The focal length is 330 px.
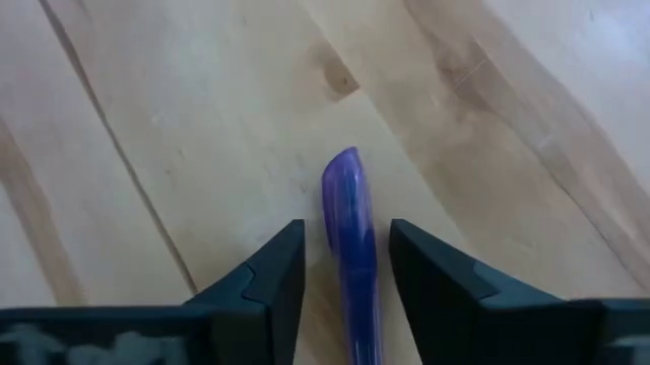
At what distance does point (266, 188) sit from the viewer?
0.11 metres

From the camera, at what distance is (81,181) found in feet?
0.37

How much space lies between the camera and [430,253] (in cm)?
8.0

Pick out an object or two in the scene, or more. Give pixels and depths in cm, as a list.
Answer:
- purple marker (351,243): 9.9 cm

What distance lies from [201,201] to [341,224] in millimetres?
47

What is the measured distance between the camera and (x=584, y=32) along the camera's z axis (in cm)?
10.8

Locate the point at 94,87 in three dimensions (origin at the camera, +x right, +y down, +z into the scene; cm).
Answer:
(-8.0, -3.3, 11.6)

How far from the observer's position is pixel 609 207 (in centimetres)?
10.1

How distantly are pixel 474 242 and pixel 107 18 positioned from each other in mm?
148

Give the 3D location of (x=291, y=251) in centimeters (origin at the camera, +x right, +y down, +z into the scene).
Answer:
(-0.7, 1.7, 7.9)

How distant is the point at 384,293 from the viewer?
10.3cm

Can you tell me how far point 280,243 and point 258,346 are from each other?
3.4cm

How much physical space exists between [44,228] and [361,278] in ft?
0.35

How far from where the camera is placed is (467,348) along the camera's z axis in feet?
0.21

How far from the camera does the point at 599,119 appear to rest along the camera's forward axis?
105 mm
